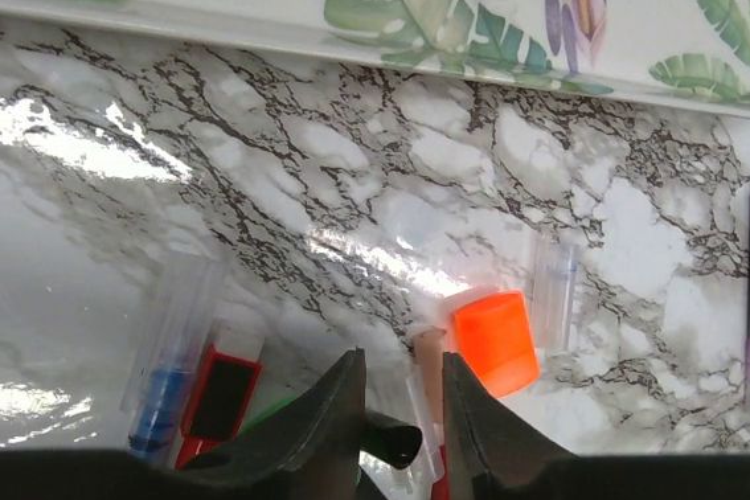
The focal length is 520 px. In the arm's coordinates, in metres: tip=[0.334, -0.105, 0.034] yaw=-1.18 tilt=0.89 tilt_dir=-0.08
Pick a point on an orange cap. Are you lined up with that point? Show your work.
Orange cap: at (495, 341)
Spot straight below the gripper: (376, 352)
Error right in the image ≈ 0.038 m
Error up in the image ≈ 0.002 m
Image right, in the arm's axes = (cos(yaw), sin(yaw)) = (cos(-1.18), sin(-1.18)) = (0.381, -0.925)
Image up, in the arm's axes = (-sin(yaw), cos(yaw)) = (0.925, 0.381)
Move = error right × image right + error up × image up = 0.038 × (0.381, -0.925) + 0.002 × (0.925, 0.381) = (0.016, -0.034) m
New position = tip + move = (0.334, -0.105) + (0.016, -0.034) = (0.350, -0.139) m
Distance to move = √(0.016² + (-0.034)²) = 0.038 m
Lined up (within 0.02 m)? 0.038 ≥ 0.02, so no
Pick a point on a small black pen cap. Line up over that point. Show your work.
Small black pen cap: at (393, 442)
Spot straight below the gripper: (376, 352)
Error right in the image ≈ -0.005 m, ignoring height (the point only appears right of the landing spot because of the viewpoint)
Error up in the image ≈ -0.021 m
Image right, in the arm's axes = (cos(yaw), sin(yaw)) = (cos(-1.18), sin(-1.18)) = (0.381, -0.925)
Image up, in the arm's axes = (-sin(yaw), cos(yaw)) = (0.925, 0.381)
Move = error right × image right + error up × image up = -0.005 × (0.381, -0.925) + (-0.021) × (0.925, 0.381) = (-0.021, -0.003) m
New position = tip + move = (0.334, -0.105) + (-0.021, -0.003) = (0.313, -0.108) m
Distance to move = √((-0.021)² + (-0.003)²) = 0.021 m
Already lined up (within 0.02 m)? 0.021 ≥ 0.02, so no
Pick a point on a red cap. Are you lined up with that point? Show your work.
Red cap: at (218, 397)
Spot straight below the gripper: (376, 352)
Error right in the image ≈ -0.049 m
Error up in the image ≈ -0.005 m
Image right, in the arm's axes = (cos(yaw), sin(yaw)) = (cos(-1.18), sin(-1.18)) = (0.381, -0.925)
Image up, in the arm's axes = (-sin(yaw), cos(yaw)) = (0.925, 0.381)
Move = error right × image right + error up × image up = -0.049 × (0.381, -0.925) + (-0.005) × (0.925, 0.381) = (-0.023, 0.043) m
New position = tip + move = (0.334, -0.105) + (-0.023, 0.043) = (0.311, -0.062) m
Distance to move = √((-0.023)² + 0.043²) = 0.049 m
Lined up (within 0.02 m)? 0.049 ≥ 0.02, so no
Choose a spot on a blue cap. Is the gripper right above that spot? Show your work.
Blue cap: at (162, 393)
Spot straight below the gripper: (376, 352)
Error right in the image ≈ -0.063 m
Error up in the image ≈ -0.002 m
Image right, in the arm's axes = (cos(yaw), sin(yaw)) = (cos(-1.18), sin(-1.18)) = (0.381, -0.925)
Image up, in the arm's axes = (-sin(yaw), cos(yaw)) = (0.925, 0.381)
Move = error right × image right + error up × image up = -0.063 × (0.381, -0.925) + (-0.002) × (0.925, 0.381) = (-0.026, 0.058) m
New position = tip + move = (0.334, -0.105) + (-0.026, 0.058) = (0.308, -0.047) m
Distance to move = √((-0.026)² + 0.058²) = 0.064 m
Lined up (within 0.02 m)? 0.064 ≥ 0.02, so no
